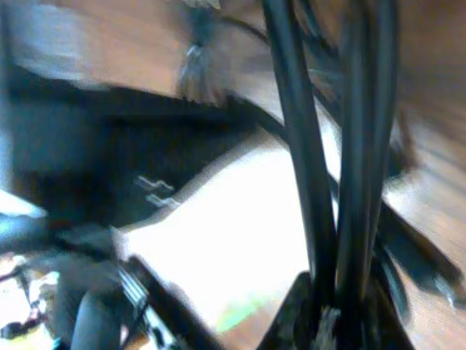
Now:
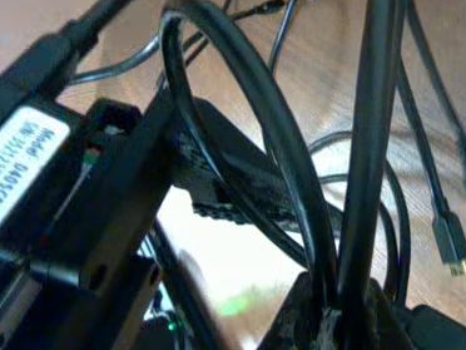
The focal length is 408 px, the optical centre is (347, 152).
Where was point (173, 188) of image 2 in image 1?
[142, 224]
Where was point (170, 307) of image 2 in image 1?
[172, 340]
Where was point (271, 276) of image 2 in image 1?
[240, 279]
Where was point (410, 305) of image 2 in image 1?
hidden
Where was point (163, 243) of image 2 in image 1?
[153, 281]
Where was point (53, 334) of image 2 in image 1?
out of view
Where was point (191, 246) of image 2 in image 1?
[174, 275]
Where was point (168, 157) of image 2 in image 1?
moved
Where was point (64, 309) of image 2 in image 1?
out of view
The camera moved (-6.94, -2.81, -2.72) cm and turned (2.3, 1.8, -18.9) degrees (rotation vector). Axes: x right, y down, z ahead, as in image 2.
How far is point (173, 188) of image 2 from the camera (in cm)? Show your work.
Same point in image 1: (142, 224)
Lens distortion: small
Corrected for the turn = (142, 224) rotated by (-2.3, -1.8, 18.9) degrees = (110, 168)
Parallax in x = 110 - 173 = -63 px
Pixels from centre = 110 - 347 = -237 px
Depth = (focal length × move right - pixels from centre × move ahead) / parallax = (408 × (-6.94) - (-237) × (-2.72)) / (-63) = (-2831.52 - 644.64) / (-63) = -3476.16 / (-63) = 55.2 cm
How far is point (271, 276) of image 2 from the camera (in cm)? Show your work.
Same point in image 1: (240, 279)
Lens distortion: small
Corrected for the turn = (240, 279) rotated by (-2.3, -1.8, 18.9) degrees = (186, 254)
Parallax in x = 186 - 271 = -85 px
Pixels from centre = 186 - 347 = -161 px
Depth = (focal length × move right - pixels from centre × move ahead) / parallax = (408 × (-6.94) - (-161) × (-2.72)) / (-85) = (-2831.52 - 437.92) / (-85) = -3269.44 / (-85) = 38.5 cm
